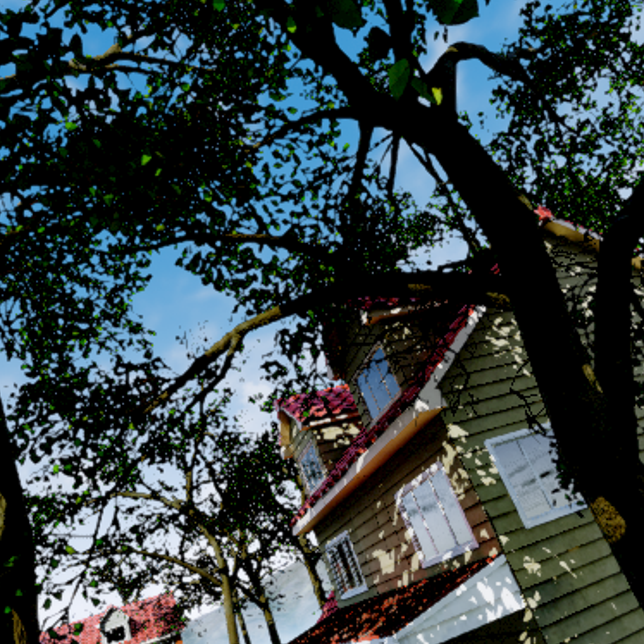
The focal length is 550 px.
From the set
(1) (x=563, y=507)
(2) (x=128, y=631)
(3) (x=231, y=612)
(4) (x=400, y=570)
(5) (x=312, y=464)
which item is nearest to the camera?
(1) (x=563, y=507)

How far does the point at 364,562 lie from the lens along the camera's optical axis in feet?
39.5

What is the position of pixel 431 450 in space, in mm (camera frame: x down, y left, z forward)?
(2136, -1772, 8903)

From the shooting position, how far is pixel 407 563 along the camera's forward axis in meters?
10.2

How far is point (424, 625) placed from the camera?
22.2 feet

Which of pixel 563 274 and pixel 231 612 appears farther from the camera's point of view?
pixel 231 612

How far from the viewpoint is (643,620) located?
756 cm

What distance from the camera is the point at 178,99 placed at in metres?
8.80

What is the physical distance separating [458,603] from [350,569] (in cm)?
651

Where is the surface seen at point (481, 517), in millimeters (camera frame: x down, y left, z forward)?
(2899, -2325, 7934)

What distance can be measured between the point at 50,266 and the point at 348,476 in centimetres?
842

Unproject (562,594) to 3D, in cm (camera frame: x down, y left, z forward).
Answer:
(381, -332, 745)

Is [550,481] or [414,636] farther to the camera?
[550,481]

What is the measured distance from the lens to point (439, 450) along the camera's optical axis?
8700mm

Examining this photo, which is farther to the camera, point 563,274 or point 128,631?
point 128,631

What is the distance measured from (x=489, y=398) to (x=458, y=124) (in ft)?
17.7

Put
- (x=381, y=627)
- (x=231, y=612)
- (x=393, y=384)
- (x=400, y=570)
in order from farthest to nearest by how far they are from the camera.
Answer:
(x=231, y=612) → (x=400, y=570) → (x=393, y=384) → (x=381, y=627)

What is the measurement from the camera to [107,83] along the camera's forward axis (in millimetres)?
3259

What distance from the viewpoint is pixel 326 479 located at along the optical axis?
1297 centimetres

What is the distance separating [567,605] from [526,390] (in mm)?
3334

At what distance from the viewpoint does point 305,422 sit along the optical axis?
10.4 metres

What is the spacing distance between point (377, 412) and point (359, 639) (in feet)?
13.5

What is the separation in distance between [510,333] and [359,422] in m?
5.57
